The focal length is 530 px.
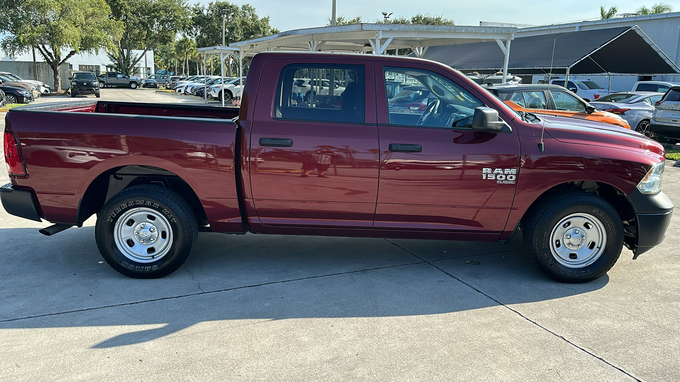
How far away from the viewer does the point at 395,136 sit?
437 cm

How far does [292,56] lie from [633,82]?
110 feet

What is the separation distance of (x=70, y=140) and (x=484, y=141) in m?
3.41

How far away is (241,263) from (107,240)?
3.99ft

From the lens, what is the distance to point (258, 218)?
4614mm

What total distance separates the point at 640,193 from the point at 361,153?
94.4 inches

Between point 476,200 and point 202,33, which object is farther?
point 202,33

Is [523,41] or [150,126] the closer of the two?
[150,126]

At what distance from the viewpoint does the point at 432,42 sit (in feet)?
68.2

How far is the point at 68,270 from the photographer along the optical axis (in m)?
4.77

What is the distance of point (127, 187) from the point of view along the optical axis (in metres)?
4.68

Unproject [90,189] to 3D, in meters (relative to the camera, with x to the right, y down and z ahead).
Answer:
(-2.17, -0.01, 4.63)

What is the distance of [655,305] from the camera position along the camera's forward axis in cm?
429

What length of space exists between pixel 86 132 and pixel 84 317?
1498mm

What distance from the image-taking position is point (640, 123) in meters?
16.1

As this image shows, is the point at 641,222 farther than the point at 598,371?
Yes

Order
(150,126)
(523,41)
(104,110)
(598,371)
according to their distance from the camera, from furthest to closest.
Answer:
(523,41) → (104,110) → (150,126) → (598,371)

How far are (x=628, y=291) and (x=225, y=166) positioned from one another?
3.60m

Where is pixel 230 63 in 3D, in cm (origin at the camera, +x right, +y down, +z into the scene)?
(-1135, -1323, 5489)

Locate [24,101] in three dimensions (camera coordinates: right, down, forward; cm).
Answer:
(-1636, -467, 2757)

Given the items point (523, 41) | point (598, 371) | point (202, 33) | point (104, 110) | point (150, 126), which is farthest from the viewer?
point (202, 33)

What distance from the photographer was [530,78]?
3189cm

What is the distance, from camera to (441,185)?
442 centimetres
